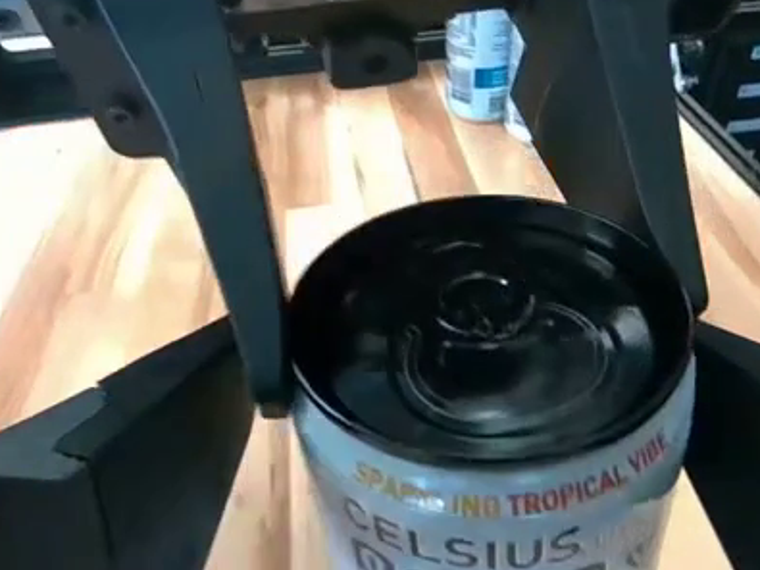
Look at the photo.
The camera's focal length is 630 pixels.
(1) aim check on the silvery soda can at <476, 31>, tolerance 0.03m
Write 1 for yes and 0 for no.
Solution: 0
